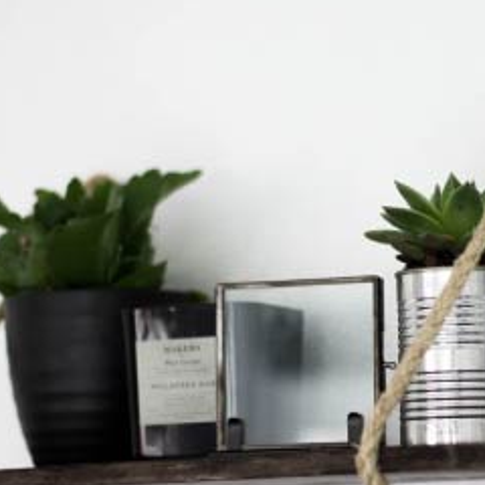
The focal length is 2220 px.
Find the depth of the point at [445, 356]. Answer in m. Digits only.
1.37
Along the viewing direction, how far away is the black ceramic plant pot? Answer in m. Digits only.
1.53
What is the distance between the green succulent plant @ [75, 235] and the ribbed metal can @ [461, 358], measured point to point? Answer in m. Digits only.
0.31
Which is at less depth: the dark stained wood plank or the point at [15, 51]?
dark stained wood plank
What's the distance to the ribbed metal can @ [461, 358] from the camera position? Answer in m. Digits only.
1.37
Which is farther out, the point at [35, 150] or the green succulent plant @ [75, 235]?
point at [35, 150]
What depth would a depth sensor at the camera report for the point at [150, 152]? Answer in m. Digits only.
1.69
